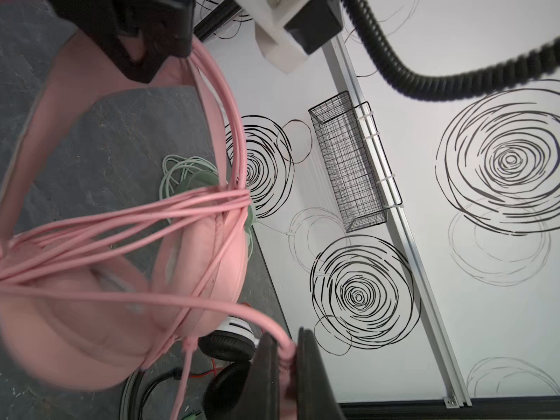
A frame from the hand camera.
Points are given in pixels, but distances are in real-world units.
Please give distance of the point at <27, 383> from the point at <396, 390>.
812 mm.
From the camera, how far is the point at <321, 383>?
65 mm.
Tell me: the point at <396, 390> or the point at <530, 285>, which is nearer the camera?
The point at <530, 285>.
